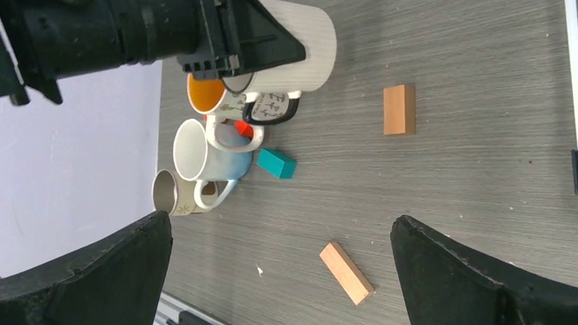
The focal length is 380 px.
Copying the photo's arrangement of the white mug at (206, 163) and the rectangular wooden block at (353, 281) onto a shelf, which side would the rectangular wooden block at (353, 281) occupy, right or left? right
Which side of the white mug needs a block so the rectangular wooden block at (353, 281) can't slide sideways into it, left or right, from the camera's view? right
